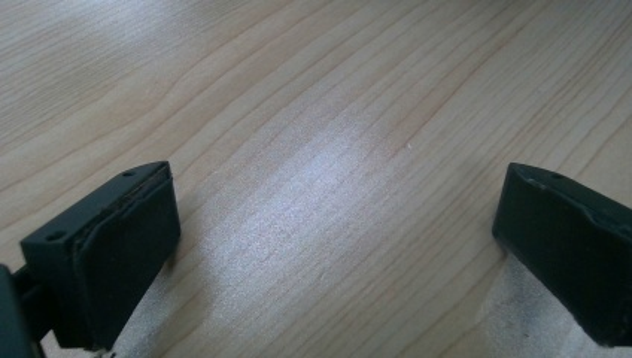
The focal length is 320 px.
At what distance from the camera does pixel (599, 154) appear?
10.9 cm from the camera.
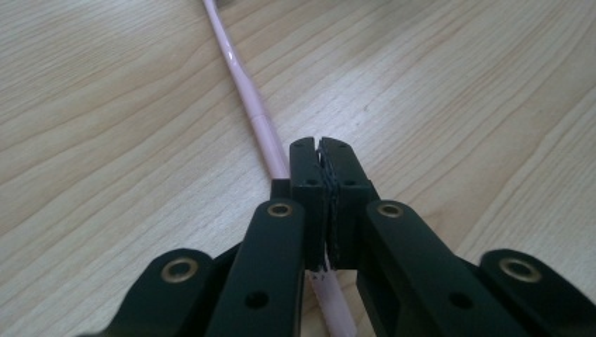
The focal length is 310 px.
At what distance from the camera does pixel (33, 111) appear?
12.7 cm from the camera.
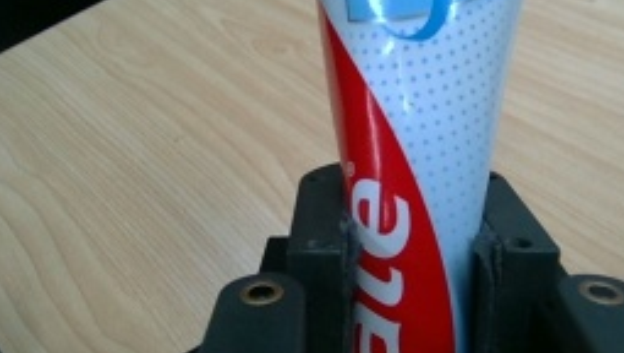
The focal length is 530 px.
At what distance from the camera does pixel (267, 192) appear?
26.7 cm from the camera.
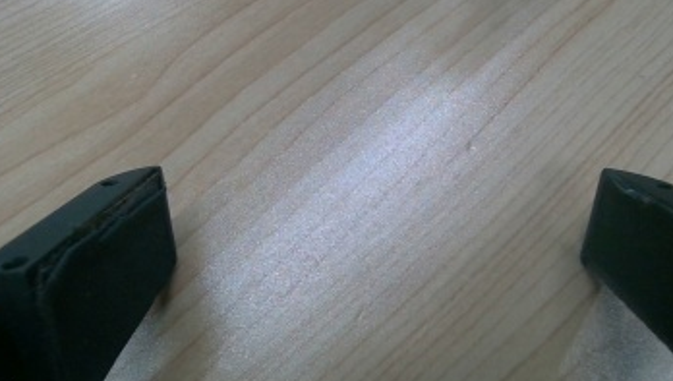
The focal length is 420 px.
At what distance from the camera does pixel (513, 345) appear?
8.9 cm from the camera.
